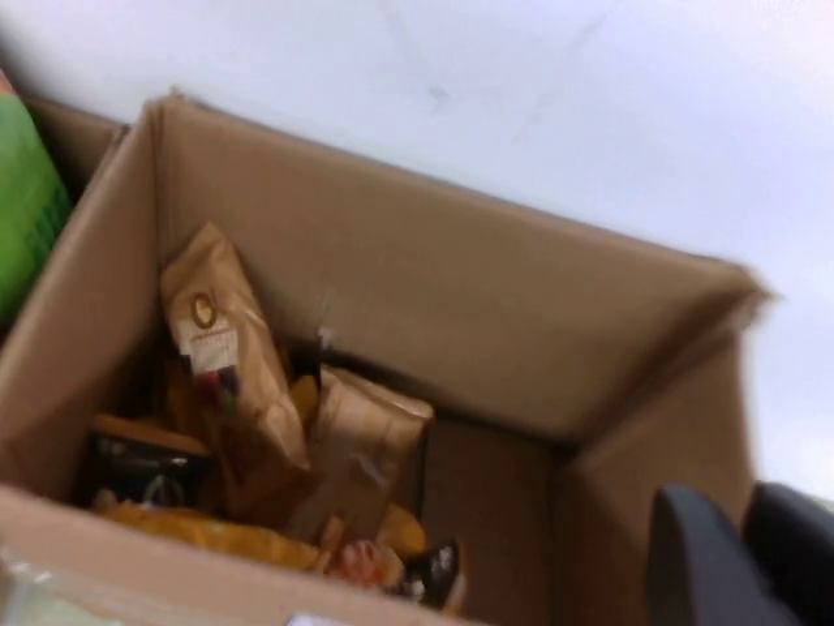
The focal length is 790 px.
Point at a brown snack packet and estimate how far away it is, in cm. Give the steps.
Pixel: (222, 335)
Opposite edges: (191, 240), (274, 497)
Size in the image = √((274 - 191)² + (497 - 240)²) = 270 px
True size ≈ 14.0 cm
Depth = focal length × true size / size in the image = 790 × 14.0 / 270 = 41.0 cm
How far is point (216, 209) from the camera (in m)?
0.382
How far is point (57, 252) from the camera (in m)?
0.300
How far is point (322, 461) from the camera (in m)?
0.436
